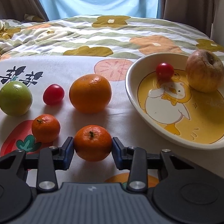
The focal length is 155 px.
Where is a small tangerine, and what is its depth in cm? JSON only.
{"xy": [93, 143], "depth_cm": 12.2}
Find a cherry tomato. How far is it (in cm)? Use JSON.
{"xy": [164, 70], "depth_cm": 22.9}
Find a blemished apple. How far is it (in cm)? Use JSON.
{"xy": [204, 73], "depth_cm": 17.5}
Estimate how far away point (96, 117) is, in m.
0.21
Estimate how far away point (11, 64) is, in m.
0.36
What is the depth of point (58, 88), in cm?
23.0
